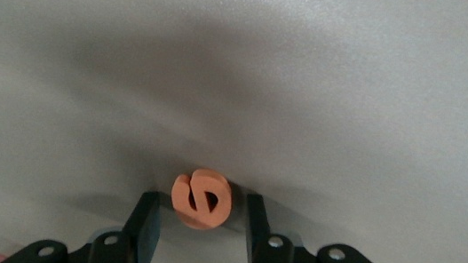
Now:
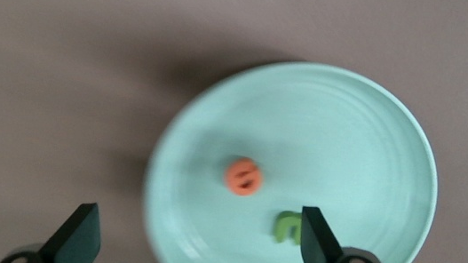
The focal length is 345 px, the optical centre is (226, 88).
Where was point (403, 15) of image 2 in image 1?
out of view
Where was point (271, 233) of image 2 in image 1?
out of view
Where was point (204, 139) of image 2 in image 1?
out of view
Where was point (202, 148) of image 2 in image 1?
out of view
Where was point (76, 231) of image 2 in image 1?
on the gripper
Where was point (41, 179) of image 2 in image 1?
out of view
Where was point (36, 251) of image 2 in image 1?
on the gripper
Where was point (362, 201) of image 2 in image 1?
out of view
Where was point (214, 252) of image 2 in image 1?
out of view
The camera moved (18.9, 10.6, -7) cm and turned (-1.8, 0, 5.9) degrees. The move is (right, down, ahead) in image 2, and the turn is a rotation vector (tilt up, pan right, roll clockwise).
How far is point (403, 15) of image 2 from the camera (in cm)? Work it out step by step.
Same point in image 1: out of view, so can't triangulate
Estimated depth: about 23.5 cm
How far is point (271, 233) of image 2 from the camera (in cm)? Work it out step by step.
Same point in image 1: out of view, so can't triangulate
Estimated depth: about 26.5 cm
